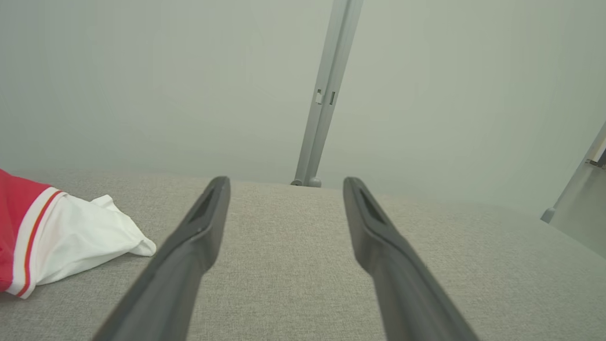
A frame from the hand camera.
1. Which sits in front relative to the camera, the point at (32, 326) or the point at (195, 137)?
point at (32, 326)
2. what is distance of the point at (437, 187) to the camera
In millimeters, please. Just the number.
983
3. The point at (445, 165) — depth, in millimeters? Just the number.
951
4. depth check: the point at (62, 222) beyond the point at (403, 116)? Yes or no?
No.
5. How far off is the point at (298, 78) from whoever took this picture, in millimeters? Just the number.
724
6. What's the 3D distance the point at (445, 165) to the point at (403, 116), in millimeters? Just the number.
240
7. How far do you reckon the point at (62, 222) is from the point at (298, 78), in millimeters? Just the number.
596
